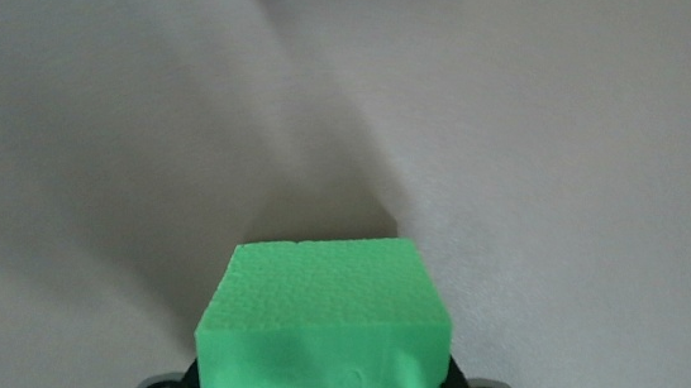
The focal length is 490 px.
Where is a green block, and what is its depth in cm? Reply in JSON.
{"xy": [323, 336], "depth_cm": 11.5}
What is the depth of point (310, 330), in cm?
11.4
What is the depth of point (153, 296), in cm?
16.7
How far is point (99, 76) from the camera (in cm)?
14.8
